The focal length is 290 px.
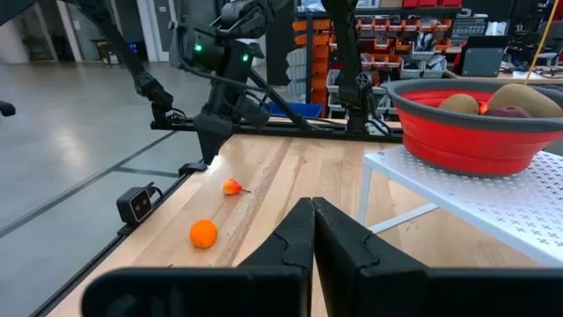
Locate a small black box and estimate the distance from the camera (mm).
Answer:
[136, 204], 462 mm

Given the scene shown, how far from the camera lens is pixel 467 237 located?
1.420 feet

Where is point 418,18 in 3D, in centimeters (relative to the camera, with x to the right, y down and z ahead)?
(97.1, -100.7, 201.4)

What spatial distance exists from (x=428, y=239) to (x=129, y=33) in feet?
21.422

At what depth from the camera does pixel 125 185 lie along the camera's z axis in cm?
218.4

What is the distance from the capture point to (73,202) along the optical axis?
198.2cm

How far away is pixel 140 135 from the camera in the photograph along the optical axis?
313.2 centimetres

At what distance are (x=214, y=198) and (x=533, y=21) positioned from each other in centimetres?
507.9

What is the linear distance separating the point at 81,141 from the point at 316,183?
3.284 m

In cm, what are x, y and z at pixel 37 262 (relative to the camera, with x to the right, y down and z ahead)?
(-129.3, 54.4, 147.8)

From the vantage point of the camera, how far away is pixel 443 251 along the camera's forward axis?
0.407 meters

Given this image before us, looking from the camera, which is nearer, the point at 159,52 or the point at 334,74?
the point at 334,74

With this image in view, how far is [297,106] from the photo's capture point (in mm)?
2636

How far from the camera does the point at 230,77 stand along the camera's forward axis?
46.5 centimetres

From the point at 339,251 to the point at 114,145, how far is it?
3287 millimetres

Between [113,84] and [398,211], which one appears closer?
[398,211]

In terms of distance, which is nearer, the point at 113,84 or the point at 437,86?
the point at 437,86

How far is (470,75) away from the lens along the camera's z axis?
1.992 m
